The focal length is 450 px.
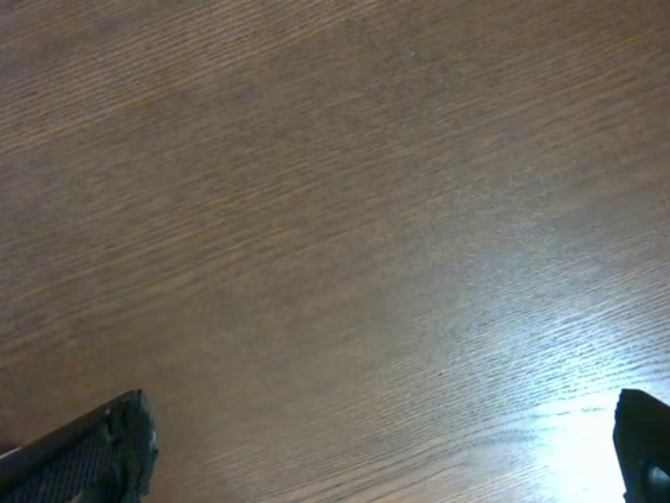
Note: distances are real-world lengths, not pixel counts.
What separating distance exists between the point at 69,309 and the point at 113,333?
28 millimetres

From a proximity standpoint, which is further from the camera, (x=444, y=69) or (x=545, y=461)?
(x=545, y=461)

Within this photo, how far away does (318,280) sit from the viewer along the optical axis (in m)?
0.266

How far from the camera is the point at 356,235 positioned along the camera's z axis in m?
0.261

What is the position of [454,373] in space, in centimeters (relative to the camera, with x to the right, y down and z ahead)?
(7.4, 7.6, 27.5)

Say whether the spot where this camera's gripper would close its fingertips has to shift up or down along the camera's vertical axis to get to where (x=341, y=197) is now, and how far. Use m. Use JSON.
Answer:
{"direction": "up", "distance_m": 0.065}

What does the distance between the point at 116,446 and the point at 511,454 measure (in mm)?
267

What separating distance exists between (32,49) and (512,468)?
1.213ft

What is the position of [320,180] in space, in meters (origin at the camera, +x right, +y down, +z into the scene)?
(-0.008, -0.040, 0.256)

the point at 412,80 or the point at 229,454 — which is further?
the point at 229,454

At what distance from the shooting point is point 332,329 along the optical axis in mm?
270

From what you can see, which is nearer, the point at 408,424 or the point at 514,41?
the point at 514,41

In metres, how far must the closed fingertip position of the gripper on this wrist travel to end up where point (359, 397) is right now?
0.191

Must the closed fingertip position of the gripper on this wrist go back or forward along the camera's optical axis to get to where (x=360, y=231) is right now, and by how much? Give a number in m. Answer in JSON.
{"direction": "forward", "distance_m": 0.166}

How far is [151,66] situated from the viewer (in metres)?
0.247

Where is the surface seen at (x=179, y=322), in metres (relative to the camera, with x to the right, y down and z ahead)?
(-0.089, 0.041, 0.270)

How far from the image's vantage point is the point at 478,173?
0.255 metres

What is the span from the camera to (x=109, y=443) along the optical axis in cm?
8.8

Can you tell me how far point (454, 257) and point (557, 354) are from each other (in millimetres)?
93

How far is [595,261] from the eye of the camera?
264 millimetres

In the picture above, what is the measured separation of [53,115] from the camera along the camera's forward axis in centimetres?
25.2

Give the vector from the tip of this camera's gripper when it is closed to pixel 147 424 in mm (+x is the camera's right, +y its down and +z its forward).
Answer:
(-48, 3, 7)

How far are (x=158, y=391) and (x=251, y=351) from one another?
0.061 metres

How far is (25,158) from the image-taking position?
25.5cm

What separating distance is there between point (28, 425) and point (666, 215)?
1.319 ft
